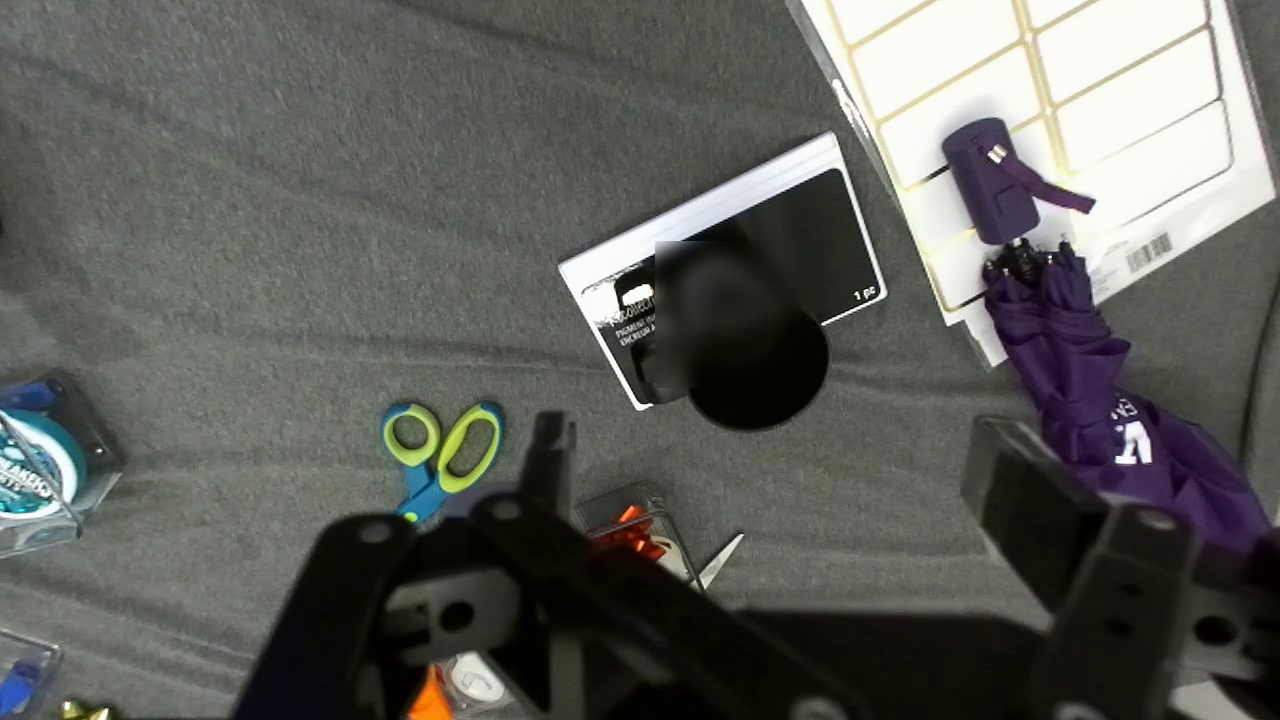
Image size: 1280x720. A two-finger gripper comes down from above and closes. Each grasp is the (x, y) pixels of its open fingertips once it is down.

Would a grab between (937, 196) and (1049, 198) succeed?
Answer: No

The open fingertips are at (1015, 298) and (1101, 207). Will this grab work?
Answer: No

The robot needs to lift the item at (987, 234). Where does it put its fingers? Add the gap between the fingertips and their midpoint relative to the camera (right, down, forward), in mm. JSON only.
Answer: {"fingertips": [[957, 243], [1034, 153]], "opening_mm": 73, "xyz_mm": [242, -112, 501]}

